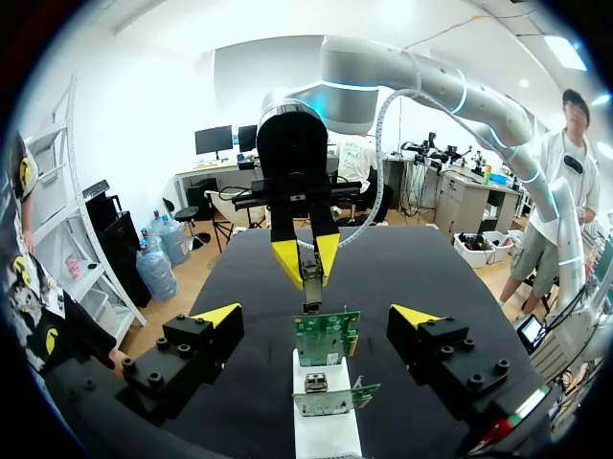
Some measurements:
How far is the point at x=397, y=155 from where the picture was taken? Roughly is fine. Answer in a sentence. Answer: Looking through the camera, the point at x=397, y=155 is about 87 inches away.
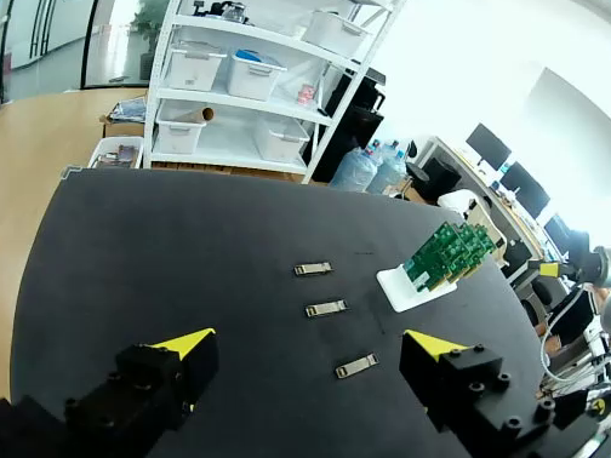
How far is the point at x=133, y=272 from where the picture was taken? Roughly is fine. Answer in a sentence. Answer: Looking through the camera, the point at x=133, y=272 is about 10 inches away.
